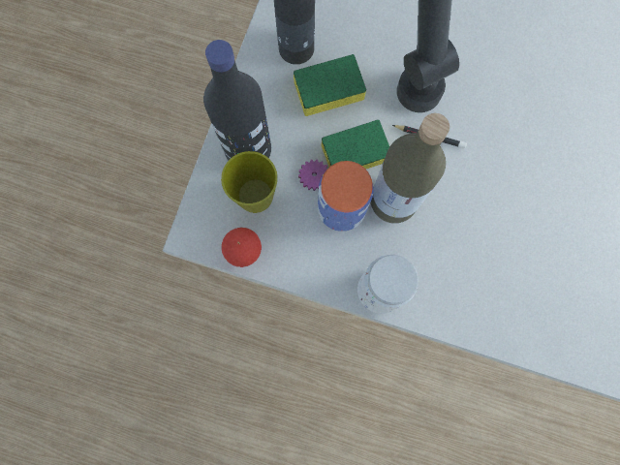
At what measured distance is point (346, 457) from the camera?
1.695 metres

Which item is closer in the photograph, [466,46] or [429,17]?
[429,17]

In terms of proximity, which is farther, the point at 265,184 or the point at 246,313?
the point at 246,313

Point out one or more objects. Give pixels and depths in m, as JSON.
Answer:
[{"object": "sponge", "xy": [329, 84], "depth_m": 0.902}]

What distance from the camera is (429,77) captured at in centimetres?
82.1

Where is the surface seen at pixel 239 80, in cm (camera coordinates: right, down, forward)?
(-8.4, -18.2, 68.2)

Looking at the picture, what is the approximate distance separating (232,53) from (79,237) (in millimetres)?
1391

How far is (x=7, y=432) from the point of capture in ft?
5.603

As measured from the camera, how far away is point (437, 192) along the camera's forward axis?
2.963ft

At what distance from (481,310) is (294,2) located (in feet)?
1.729

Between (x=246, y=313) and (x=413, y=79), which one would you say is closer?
(x=413, y=79)

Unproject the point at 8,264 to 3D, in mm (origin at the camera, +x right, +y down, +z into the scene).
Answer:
(-961, 103, 1812)

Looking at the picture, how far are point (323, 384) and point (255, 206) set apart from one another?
105.0cm

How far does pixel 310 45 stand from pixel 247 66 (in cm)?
11.4

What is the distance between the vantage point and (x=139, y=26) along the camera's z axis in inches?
78.15

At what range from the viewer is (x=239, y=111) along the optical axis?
712 millimetres

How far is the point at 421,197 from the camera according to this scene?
2.463 ft

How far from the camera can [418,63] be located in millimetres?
813
